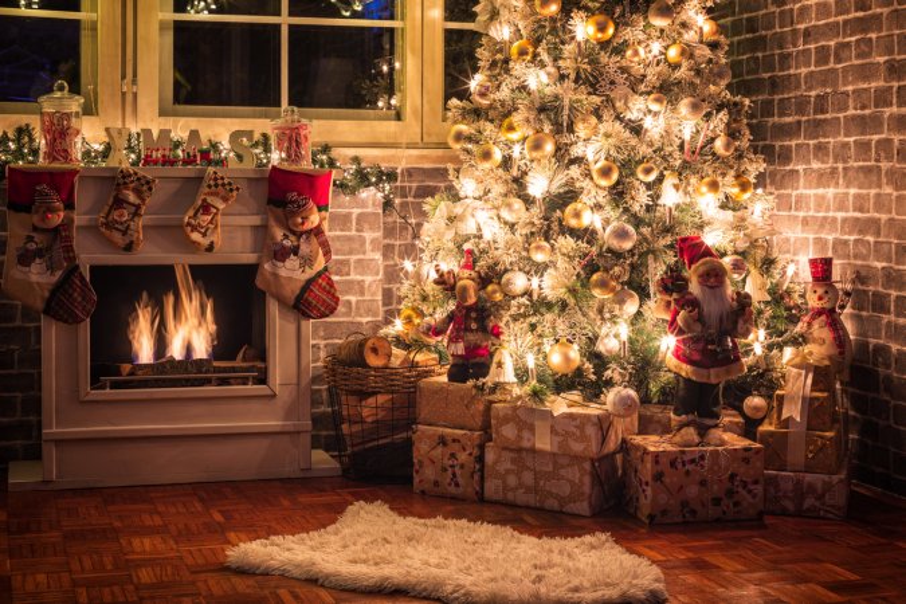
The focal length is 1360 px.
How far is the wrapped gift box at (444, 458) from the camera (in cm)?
518.8
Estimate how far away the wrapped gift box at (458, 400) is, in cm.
518.8
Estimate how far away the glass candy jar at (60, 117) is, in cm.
523.8
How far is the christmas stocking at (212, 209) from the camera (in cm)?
529.7
